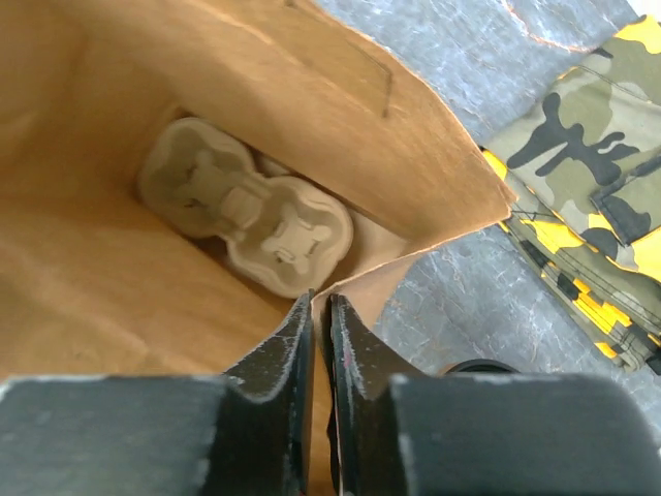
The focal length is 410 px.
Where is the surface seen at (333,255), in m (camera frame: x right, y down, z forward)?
(0.004, 0.006, 0.374)

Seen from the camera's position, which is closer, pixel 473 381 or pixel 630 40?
pixel 473 381

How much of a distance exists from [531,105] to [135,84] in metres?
0.394

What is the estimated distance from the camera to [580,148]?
39.1 centimetres

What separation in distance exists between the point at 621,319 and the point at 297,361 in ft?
1.325

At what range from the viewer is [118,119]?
1.030 ft

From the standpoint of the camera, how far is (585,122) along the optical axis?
1.294 ft

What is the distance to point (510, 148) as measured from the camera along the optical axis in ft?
1.280

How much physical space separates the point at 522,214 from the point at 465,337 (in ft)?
0.439

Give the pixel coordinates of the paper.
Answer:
[320, 305]

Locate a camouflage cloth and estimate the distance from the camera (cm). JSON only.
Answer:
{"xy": [578, 186], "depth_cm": 38.2}

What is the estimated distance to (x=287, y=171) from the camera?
389 millimetres

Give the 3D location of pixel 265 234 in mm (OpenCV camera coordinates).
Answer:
(-60, -14, 387)

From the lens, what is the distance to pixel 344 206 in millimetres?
386

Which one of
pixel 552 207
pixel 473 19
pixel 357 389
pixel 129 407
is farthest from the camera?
pixel 473 19

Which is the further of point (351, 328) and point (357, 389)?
point (351, 328)

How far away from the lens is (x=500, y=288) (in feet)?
1.360

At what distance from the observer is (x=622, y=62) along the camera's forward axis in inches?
15.84

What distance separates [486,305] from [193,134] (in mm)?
332
